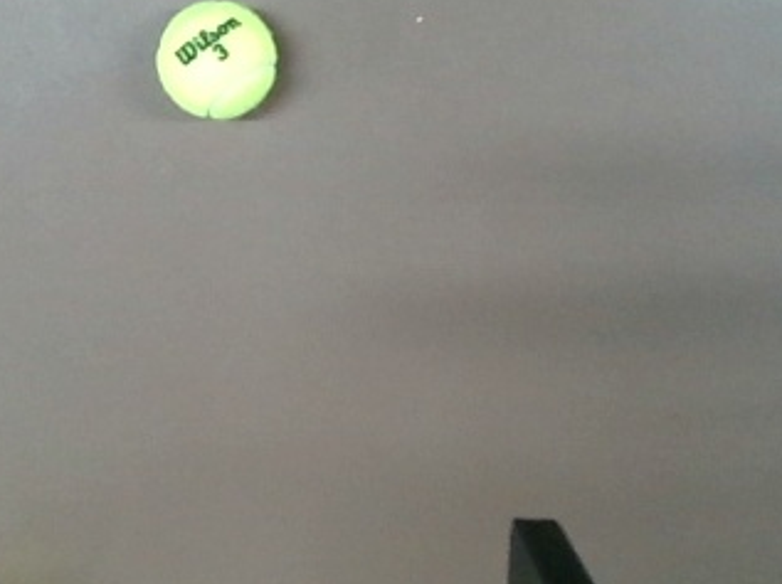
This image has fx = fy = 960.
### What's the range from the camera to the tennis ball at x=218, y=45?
20.8in

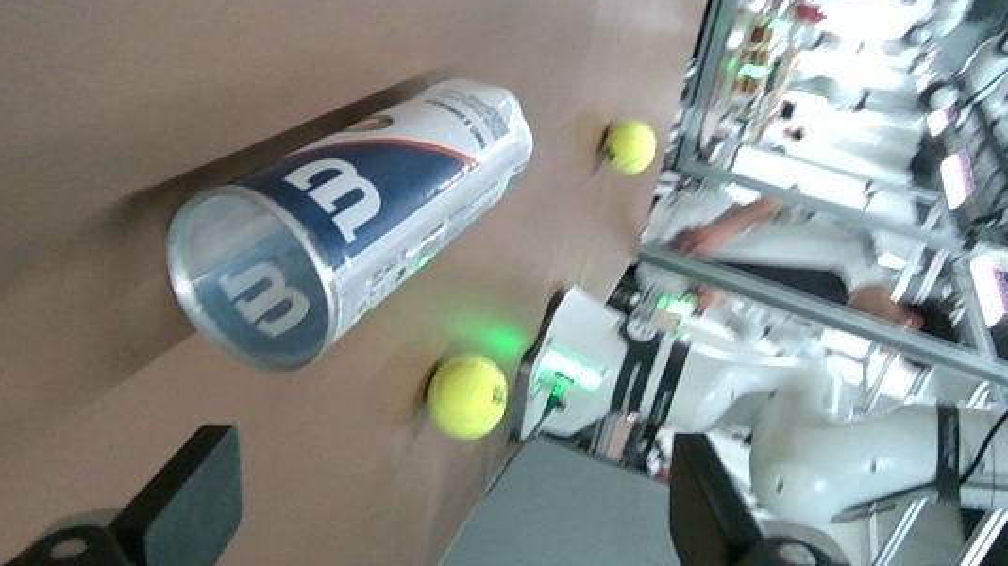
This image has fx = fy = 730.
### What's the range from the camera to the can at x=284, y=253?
10.4in

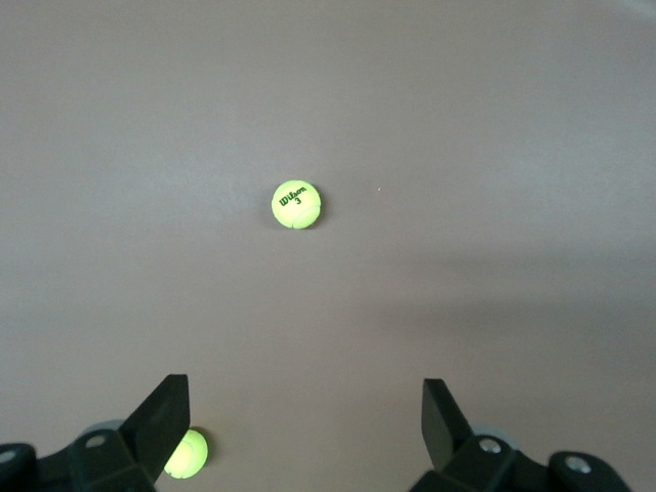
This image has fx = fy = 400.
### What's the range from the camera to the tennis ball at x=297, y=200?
21.1in

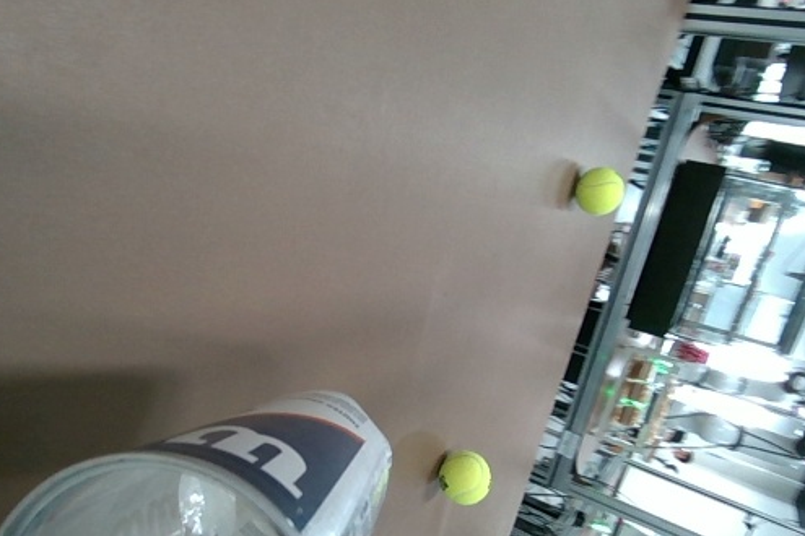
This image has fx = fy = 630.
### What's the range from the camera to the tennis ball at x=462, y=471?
31.3in

